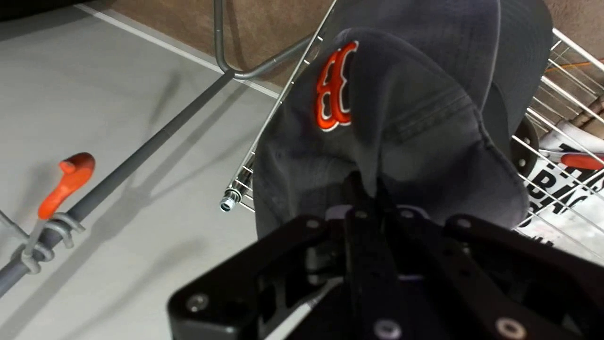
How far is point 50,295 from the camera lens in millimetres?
631

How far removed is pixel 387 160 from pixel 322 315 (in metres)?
0.086

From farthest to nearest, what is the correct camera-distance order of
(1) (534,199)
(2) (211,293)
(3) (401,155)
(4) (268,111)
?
1. (4) (268,111)
2. (1) (534,199)
3. (3) (401,155)
4. (2) (211,293)

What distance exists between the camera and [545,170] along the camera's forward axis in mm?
674

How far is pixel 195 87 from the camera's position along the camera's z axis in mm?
1303

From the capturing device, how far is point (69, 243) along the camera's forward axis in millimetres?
578

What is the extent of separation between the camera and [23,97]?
0.965 metres

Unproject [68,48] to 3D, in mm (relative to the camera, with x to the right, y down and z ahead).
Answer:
(-819, -424, 1204)

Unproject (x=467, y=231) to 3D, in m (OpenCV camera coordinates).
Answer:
(0.055, 0.021, 0.117)

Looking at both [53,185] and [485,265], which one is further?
[53,185]

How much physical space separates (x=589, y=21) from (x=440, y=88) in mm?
1377

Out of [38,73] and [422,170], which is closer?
[422,170]

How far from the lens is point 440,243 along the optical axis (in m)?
0.103

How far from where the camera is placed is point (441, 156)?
0.149 meters

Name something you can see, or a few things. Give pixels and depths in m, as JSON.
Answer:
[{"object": "cap", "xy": [424, 109], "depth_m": 0.145}]

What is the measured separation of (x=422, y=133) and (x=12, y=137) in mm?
1048

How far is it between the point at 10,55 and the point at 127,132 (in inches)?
18.64

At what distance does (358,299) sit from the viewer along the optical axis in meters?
0.078
